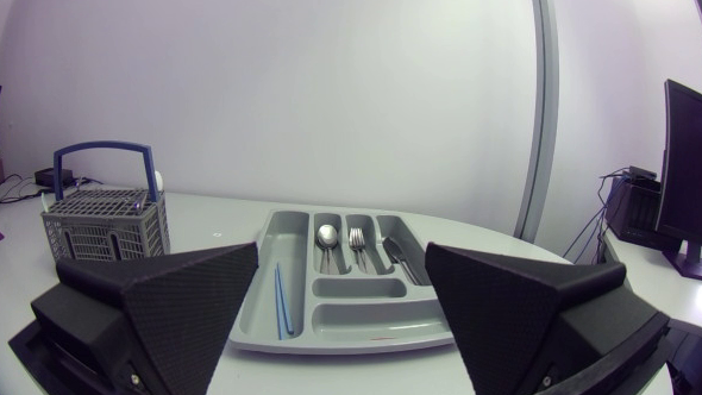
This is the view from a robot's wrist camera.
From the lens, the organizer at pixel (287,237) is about 56 cm away.
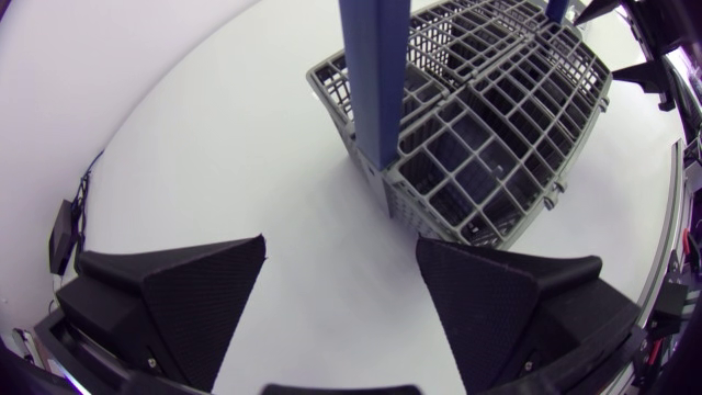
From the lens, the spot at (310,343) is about 20 cm away.
